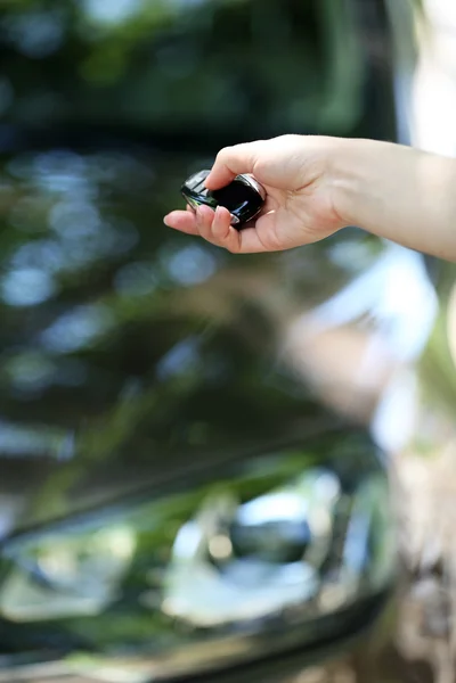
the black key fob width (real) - 3cm
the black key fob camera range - 82cm
